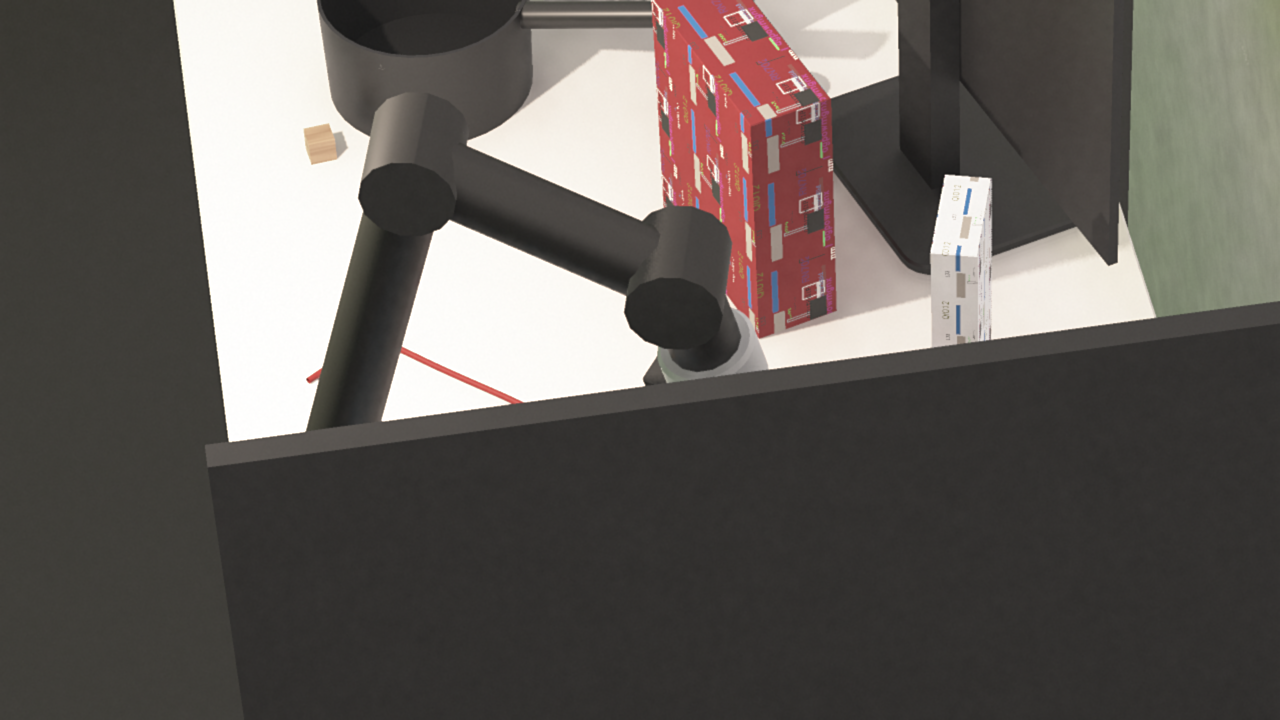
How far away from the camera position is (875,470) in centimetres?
325.4

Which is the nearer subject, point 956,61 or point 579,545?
point 579,545

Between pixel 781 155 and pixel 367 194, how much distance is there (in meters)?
0.544

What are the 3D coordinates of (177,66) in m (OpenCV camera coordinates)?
(-0.501, -0.318, 5.613)

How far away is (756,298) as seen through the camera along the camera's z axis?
12.857 feet

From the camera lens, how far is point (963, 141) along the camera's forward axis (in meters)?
4.087

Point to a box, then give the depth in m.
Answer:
(749,154), 3.821 m

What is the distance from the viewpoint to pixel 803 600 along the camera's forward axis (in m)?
3.325

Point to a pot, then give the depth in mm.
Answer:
(449, 51), 4063 mm

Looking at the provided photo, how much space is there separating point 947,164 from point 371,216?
2.551 feet

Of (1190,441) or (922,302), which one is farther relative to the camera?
(922,302)

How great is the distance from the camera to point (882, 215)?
4028 millimetres

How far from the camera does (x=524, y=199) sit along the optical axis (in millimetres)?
3367

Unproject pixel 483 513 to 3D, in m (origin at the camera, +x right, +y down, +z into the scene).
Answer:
(-0.098, 0.096, 3.230)

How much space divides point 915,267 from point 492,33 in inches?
17.70

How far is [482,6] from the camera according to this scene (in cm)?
422.2

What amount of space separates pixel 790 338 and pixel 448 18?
476 millimetres

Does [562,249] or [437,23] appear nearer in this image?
[562,249]

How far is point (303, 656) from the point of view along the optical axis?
129.65 inches
